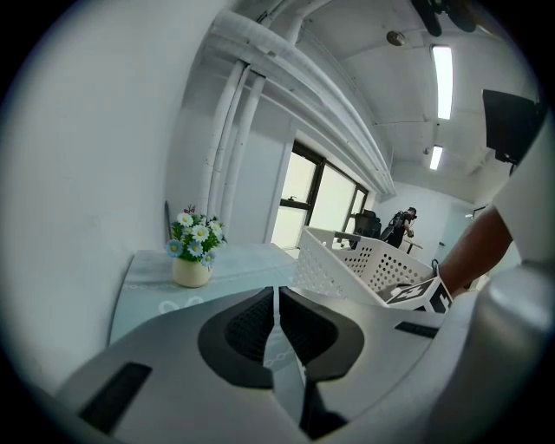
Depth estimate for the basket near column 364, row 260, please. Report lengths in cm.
30.9 centimeters or so.
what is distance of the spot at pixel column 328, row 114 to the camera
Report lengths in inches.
Depth: 43.6 inches.
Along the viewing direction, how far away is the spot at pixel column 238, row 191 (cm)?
Close to 121.8 centimeters.
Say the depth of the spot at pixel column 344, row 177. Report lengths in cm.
That's 264.1 centimeters.
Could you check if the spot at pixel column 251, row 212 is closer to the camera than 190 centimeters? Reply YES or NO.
YES
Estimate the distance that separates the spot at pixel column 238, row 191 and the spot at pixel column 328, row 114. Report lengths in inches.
Roughly 49.6 inches.
